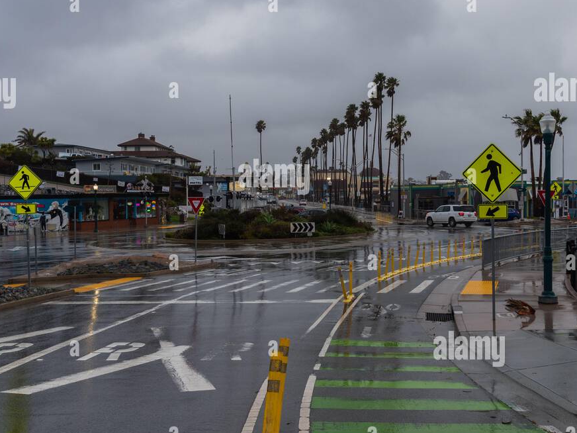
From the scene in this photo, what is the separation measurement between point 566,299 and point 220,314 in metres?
9.14

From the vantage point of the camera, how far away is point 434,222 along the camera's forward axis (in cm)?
5779

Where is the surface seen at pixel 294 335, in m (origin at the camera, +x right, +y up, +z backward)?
(0.11, -2.41, -12.62)

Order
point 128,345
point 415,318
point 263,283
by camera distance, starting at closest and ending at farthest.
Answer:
point 128,345 → point 415,318 → point 263,283

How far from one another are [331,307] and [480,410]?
846 cm

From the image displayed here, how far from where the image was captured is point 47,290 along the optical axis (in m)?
18.7

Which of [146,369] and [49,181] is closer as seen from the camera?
[146,369]

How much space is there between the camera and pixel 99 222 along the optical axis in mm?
61272

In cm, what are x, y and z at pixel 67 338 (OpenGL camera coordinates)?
(-440, -242, -1222)

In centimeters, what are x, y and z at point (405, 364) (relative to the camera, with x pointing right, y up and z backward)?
(191, -243, -1025)

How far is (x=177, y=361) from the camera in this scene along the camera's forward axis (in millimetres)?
10260

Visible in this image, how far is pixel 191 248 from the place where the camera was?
37901 millimetres

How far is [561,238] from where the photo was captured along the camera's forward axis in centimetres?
3685

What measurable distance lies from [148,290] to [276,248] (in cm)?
1776

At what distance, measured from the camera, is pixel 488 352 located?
11.0 meters

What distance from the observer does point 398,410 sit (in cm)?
771

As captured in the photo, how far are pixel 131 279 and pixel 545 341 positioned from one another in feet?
50.7

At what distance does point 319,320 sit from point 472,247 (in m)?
23.1

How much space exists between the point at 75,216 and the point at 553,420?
1995 inches

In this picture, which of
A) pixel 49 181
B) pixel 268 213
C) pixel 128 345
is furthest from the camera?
pixel 49 181

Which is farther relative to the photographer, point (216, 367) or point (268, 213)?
point (268, 213)

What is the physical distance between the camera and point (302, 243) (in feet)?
131

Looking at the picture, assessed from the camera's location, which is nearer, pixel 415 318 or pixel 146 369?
pixel 146 369
